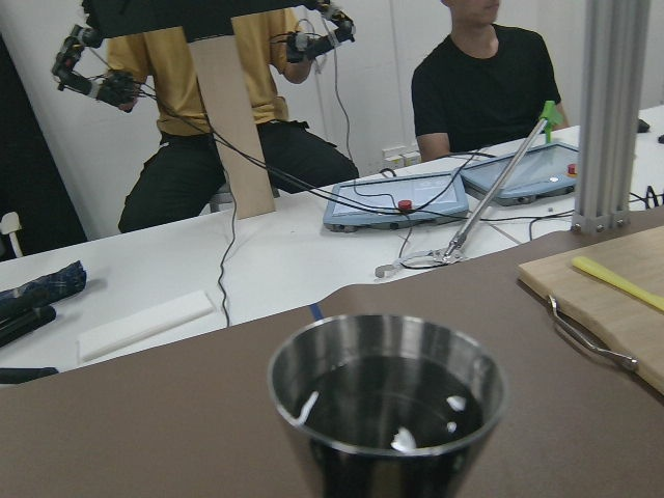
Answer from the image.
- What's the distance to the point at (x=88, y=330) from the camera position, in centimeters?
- 79.9 cm
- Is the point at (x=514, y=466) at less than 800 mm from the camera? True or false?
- true
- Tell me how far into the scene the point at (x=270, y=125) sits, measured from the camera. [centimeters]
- 146.4 cm
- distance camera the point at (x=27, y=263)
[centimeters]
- 110.1 cm
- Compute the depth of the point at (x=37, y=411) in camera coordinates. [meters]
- 0.483 m
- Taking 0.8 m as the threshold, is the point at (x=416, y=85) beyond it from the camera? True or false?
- true
